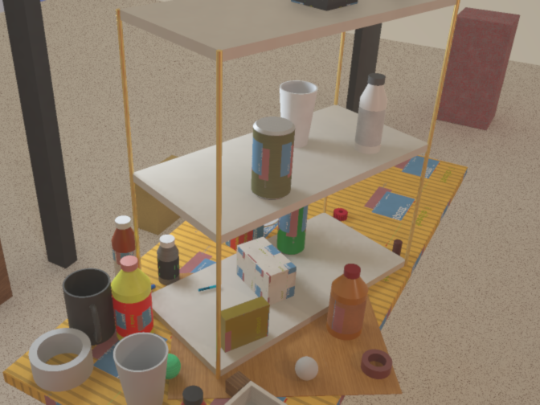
| the cube at pixel (235, 383) range from camera | 1019 mm |
| straight-line distance the cube at pixel (235, 383) to the bottle at pixel (371, 116) | 526 mm |
| closest between the bottle at pixel (371, 116) and the can at pixel (272, 157) | the can |
